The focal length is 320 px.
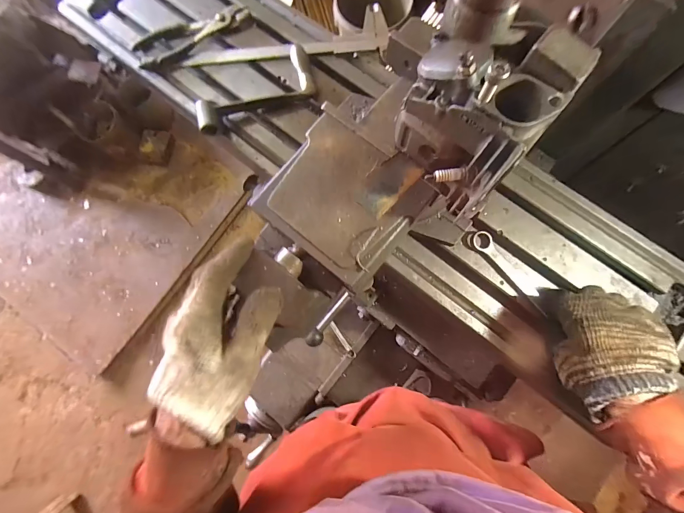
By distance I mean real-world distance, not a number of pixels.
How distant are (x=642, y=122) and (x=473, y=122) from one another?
20.26 inches

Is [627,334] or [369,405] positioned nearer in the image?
[627,334]

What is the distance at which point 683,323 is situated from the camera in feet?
1.42

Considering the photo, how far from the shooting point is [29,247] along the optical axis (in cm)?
130.2

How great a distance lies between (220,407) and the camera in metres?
0.25

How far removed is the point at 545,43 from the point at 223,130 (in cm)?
42.5

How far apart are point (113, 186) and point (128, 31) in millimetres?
986

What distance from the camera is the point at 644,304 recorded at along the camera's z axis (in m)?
0.42

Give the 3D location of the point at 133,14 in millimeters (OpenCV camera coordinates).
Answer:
(-349, -404, 543)

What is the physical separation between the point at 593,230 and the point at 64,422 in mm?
1717

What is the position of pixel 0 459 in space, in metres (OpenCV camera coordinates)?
(-1.180, 0.701, 1.119)

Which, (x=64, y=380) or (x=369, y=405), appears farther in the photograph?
(x=64, y=380)

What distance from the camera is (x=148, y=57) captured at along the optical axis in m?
0.52

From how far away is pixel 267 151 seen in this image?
0.49 meters

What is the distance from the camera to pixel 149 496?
242 millimetres

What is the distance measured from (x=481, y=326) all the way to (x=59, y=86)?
1751mm

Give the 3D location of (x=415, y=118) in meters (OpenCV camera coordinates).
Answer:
(0.061, -0.113, 0.266)

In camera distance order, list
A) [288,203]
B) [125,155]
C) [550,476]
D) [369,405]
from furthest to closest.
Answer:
[125,155]
[550,476]
[369,405]
[288,203]

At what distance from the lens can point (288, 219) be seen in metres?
0.32

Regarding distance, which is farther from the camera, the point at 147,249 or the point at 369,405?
the point at 147,249

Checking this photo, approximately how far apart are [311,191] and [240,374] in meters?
0.18

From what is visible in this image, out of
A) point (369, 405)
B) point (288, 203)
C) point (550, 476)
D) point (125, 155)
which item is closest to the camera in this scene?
point (288, 203)

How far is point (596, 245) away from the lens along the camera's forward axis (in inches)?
17.57
